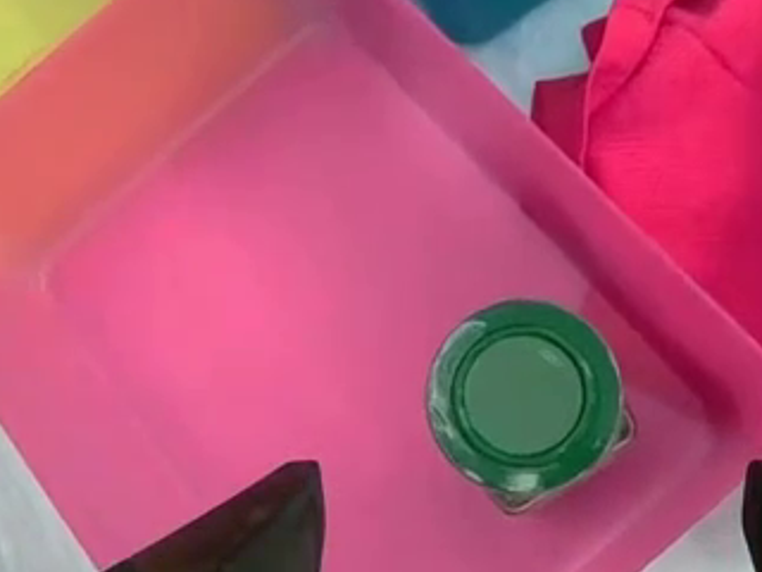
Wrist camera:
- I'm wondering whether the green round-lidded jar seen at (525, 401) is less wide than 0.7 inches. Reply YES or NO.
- NO.
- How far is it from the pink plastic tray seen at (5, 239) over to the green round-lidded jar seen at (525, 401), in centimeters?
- Around 24.4 centimeters.
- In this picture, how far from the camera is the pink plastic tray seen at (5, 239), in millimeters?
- Around 307 millimeters.
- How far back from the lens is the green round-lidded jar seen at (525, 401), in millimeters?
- Around 174 millimeters.
